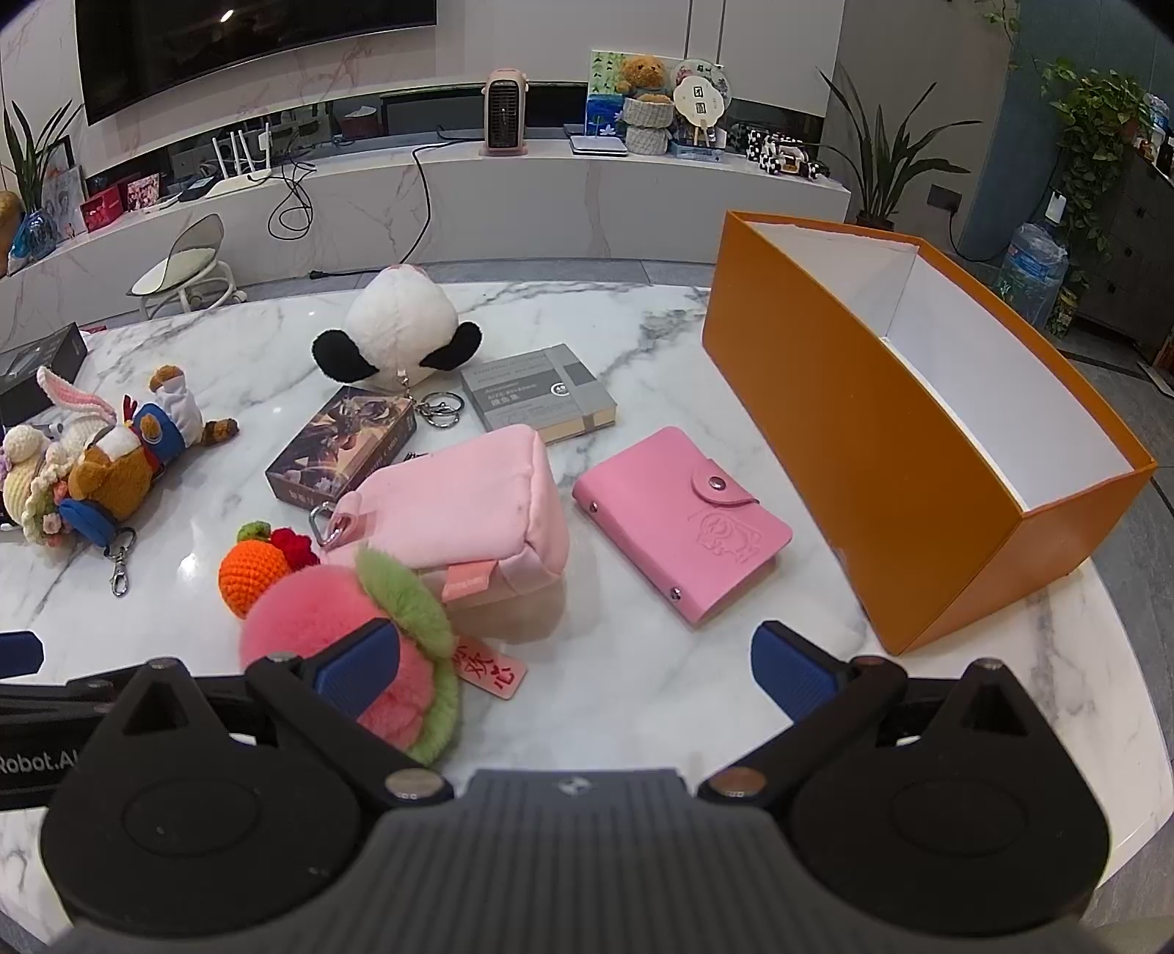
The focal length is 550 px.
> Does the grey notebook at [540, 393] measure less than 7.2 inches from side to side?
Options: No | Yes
Yes
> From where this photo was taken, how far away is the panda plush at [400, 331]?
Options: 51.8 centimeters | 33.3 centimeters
33.3 centimeters
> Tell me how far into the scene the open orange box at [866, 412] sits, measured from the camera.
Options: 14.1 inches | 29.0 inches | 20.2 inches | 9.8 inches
9.8 inches
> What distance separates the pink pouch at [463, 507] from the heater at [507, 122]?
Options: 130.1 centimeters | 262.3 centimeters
130.1 centimeters
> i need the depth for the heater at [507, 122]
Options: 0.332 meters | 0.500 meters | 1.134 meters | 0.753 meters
1.134 meters
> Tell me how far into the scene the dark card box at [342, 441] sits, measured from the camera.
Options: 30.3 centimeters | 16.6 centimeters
30.3 centimeters
